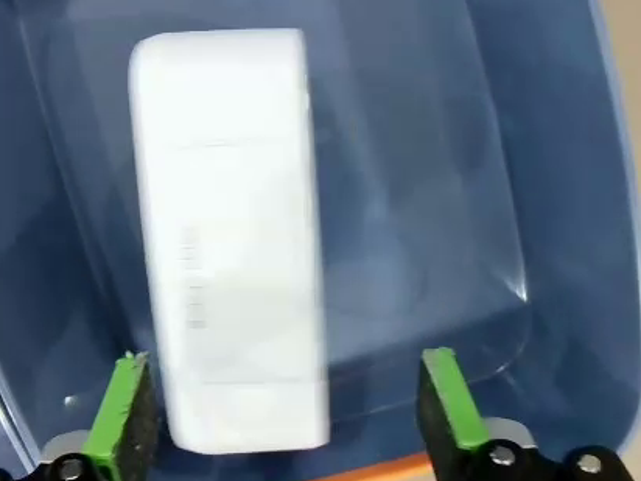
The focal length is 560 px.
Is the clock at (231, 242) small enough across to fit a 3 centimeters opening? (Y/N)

N.

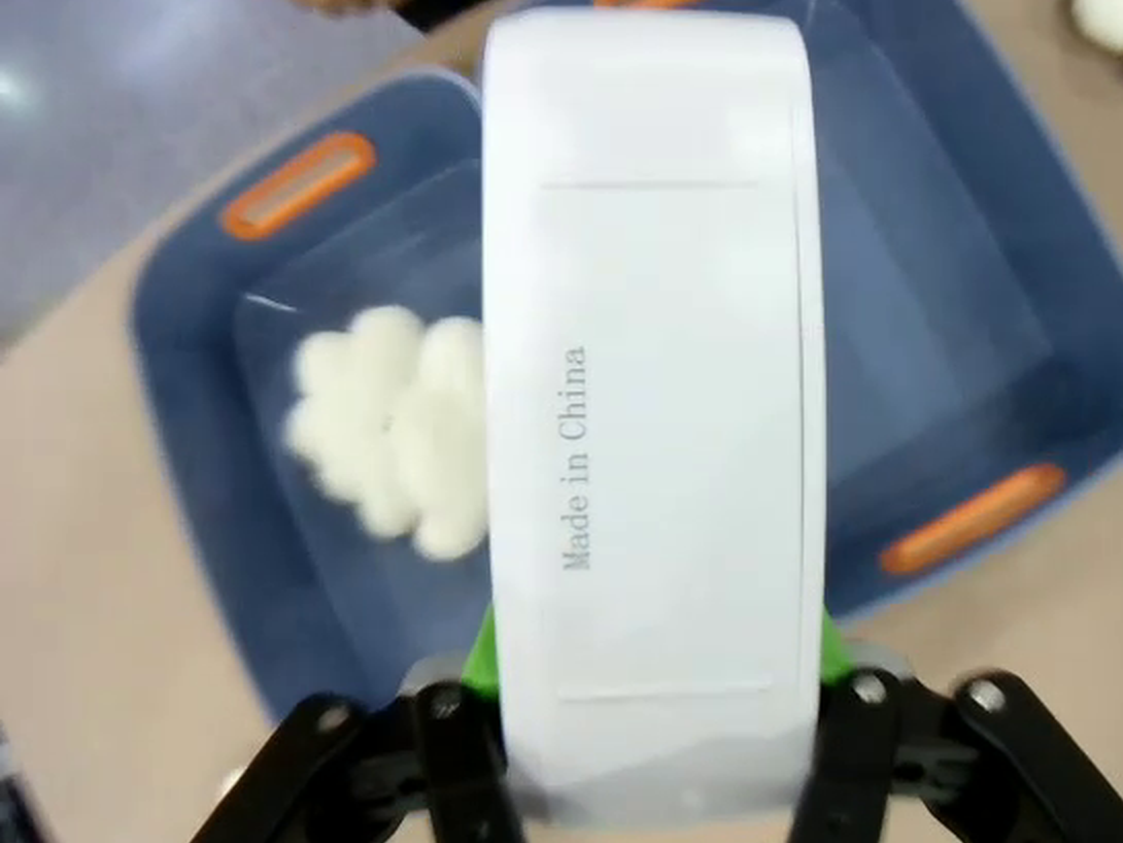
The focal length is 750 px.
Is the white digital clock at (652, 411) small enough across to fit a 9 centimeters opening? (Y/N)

Y.

